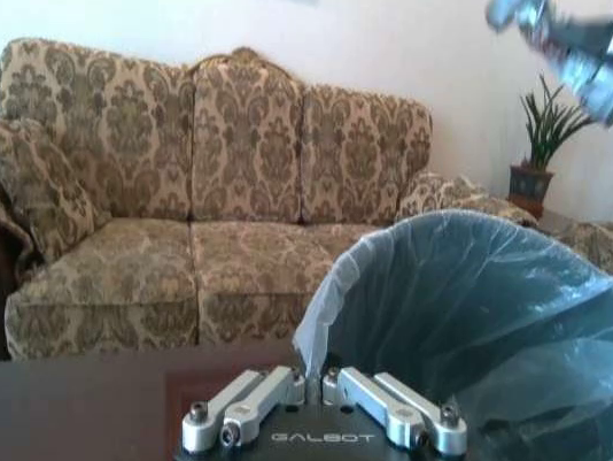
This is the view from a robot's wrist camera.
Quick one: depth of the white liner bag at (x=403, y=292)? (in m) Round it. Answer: 0.3 m.
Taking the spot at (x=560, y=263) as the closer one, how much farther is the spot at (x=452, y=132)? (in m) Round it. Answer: The spot at (x=452, y=132) is 2.2 m farther back.
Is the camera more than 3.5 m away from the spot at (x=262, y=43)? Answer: No.
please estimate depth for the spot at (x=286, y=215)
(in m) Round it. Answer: About 1.8 m.
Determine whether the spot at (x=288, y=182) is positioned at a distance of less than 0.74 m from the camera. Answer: No.
